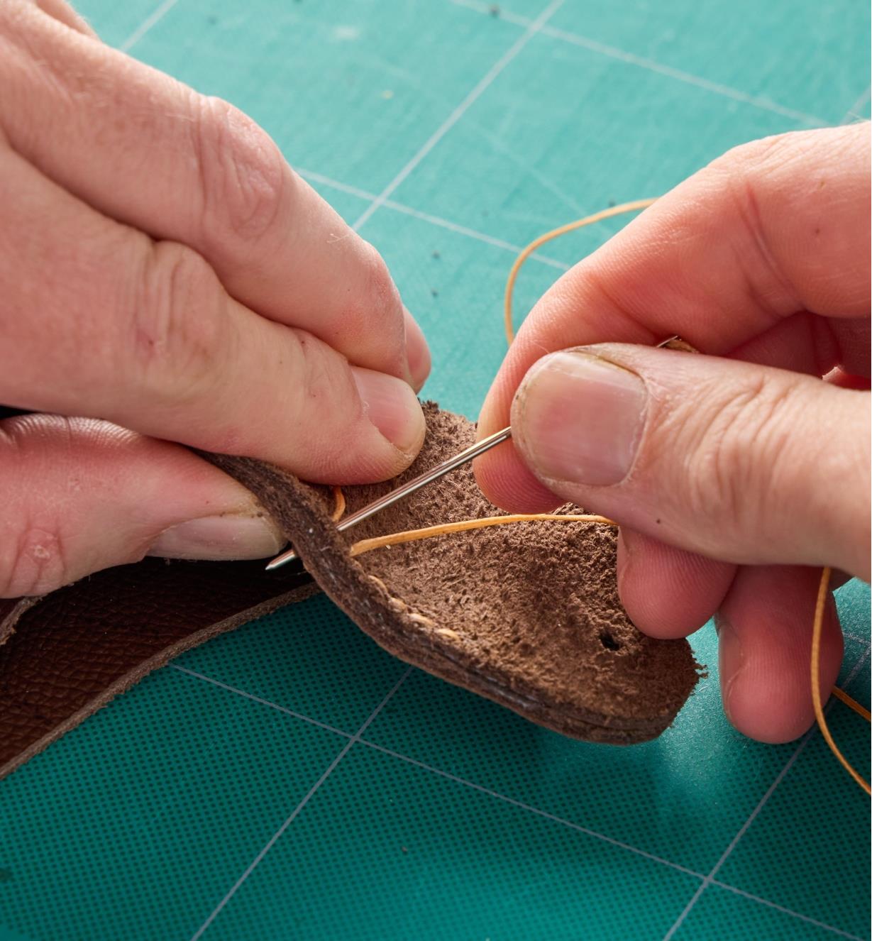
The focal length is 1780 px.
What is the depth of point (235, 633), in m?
0.22
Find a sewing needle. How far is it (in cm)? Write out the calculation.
Pixel: (407, 488)
Endpoints: (266, 569), (511, 430)
Size in the image = sqrt((511 - 266)^2 + (569 - 430)^2) = 282 px
True size ≈ 3.3 cm
Depth = focal length * true size / size in the image = 1780 * 3.3 / 282 = 20.8 cm
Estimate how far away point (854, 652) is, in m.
0.22
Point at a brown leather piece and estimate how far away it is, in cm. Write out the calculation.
Pixel: (488, 598)
Endpoints: (210, 459), (680, 704)
Size in the image = sqrt((680 - 210)^2 + (704 - 459)^2) = 530 px
True size ≈ 6.2 cm
Depth = focal length * true size / size in the image = 1780 * 6.2 / 530 = 20.8 cm
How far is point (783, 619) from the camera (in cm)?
21.1
